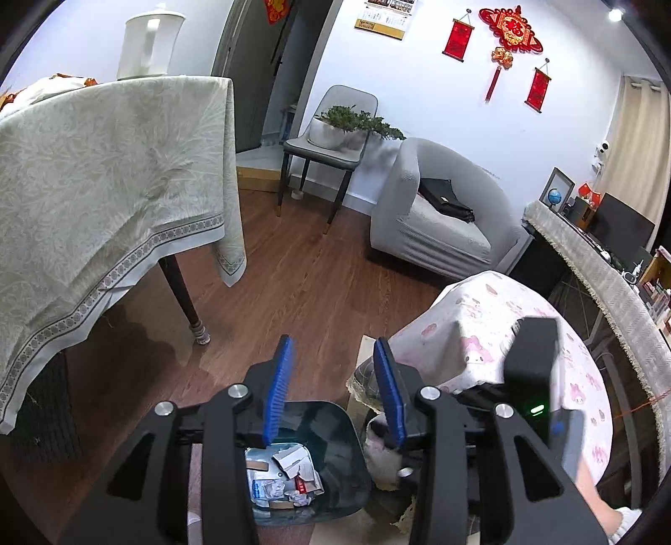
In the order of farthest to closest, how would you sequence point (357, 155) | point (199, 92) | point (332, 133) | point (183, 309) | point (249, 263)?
point (357, 155) → point (332, 133) → point (249, 263) → point (183, 309) → point (199, 92)

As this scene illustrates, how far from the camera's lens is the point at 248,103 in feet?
6.411

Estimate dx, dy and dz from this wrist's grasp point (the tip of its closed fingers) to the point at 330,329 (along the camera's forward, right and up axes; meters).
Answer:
(0.796, -0.009, -0.152)

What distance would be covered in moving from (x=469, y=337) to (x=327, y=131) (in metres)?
1.255

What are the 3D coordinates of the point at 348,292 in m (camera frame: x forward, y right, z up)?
(1.108, 0.065, -0.062)

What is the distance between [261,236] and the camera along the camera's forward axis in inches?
48.85

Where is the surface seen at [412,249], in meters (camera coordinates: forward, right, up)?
(1.189, 0.377, 0.135)

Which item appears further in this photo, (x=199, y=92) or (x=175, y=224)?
(x=175, y=224)

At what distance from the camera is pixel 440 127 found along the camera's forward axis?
4.370ft

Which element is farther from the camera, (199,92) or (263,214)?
(263,214)

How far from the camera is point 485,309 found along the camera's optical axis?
1.180 ft

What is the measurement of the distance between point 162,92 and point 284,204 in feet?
4.627

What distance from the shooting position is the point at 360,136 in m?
1.371

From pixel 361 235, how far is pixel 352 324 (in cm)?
71.3

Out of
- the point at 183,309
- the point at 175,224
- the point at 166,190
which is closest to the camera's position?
the point at 166,190

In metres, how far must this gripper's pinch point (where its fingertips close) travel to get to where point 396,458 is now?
0.301

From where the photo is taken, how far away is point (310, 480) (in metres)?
0.452

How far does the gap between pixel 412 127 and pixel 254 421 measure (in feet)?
5.681

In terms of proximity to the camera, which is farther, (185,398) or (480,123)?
(480,123)

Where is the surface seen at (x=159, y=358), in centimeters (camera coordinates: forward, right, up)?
(62.6, -52.7, -24.6)

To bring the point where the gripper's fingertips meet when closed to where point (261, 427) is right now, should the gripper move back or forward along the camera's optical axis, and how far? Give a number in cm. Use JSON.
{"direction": "back", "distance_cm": 6.0}

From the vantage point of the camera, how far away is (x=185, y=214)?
35.0cm

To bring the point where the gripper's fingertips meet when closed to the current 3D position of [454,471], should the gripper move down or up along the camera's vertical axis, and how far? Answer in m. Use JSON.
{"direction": "down", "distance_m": 0.016}

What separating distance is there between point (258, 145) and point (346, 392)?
2704mm

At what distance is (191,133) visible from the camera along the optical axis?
284mm

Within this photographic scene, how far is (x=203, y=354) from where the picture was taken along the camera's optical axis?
0.697 metres

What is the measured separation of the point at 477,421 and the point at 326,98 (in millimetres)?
1715
